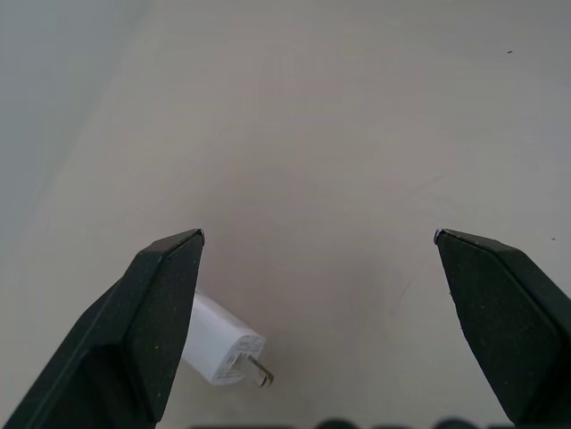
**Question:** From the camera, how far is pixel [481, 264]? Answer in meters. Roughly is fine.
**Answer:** 0.08 meters

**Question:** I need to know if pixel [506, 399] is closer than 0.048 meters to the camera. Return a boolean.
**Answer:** false

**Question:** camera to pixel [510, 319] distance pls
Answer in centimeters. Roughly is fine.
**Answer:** 7 centimeters

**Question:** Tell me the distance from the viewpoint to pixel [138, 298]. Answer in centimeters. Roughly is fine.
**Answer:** 6 centimeters

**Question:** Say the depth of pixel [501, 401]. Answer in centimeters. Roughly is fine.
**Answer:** 7 centimeters

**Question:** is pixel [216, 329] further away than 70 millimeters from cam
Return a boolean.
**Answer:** true

